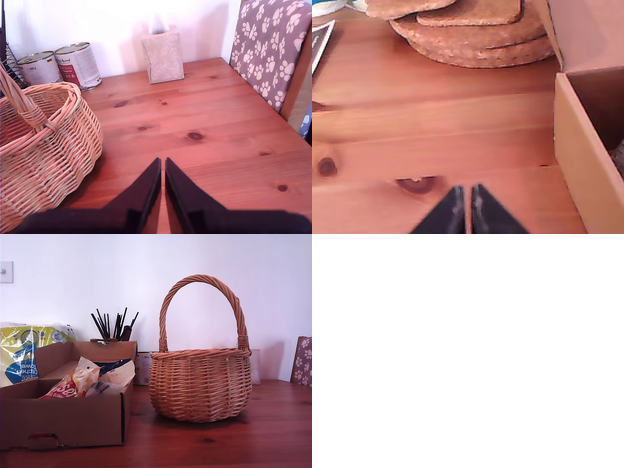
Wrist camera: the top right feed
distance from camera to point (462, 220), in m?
0.114

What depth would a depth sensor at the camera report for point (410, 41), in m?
0.457

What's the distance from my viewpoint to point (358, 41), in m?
0.497

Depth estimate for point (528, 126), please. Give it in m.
0.368

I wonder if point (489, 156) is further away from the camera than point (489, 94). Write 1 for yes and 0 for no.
0

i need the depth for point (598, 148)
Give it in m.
0.248

